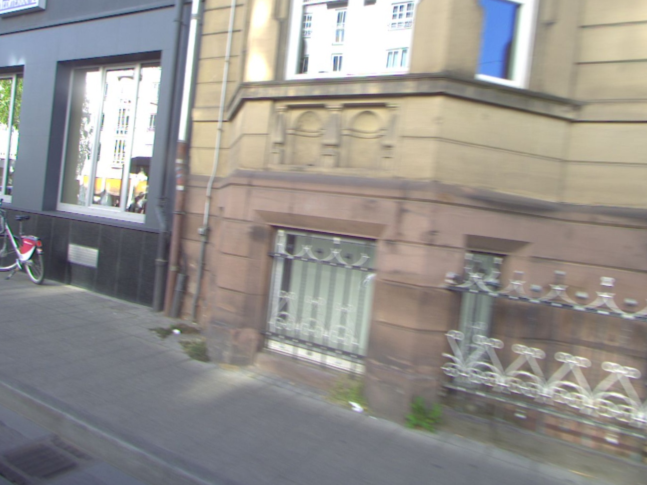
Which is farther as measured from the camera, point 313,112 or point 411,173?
point 313,112

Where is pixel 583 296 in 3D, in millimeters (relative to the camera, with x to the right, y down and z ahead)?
(1759, 352, 3459)

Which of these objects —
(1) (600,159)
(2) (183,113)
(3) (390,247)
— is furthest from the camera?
(2) (183,113)

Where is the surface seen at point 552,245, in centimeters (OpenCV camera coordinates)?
(188, 2, 418)

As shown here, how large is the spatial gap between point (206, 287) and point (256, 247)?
65.6 inches

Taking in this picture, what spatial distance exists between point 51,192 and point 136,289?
264cm

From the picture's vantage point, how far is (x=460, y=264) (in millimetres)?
3919

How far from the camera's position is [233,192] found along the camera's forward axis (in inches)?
184

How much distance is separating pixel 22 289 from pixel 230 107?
393 cm

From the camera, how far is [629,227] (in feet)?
13.2

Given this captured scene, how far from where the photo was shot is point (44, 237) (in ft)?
22.7

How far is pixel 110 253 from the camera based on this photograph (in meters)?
6.90

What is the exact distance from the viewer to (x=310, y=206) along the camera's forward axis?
4285 mm

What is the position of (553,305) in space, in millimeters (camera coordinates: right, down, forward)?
(1612, 423, 3567)

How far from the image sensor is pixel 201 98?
620 cm

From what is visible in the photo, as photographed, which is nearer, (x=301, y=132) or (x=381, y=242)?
(x=381, y=242)

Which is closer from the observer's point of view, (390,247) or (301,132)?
(390,247)

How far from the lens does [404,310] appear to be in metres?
3.91

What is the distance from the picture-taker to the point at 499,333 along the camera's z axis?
4.23 metres

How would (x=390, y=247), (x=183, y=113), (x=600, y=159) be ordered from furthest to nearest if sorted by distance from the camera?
(x=183, y=113) → (x=600, y=159) → (x=390, y=247)

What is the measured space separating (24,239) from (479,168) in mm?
6388

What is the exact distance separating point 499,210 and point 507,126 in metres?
0.66

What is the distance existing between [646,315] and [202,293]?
4476 mm
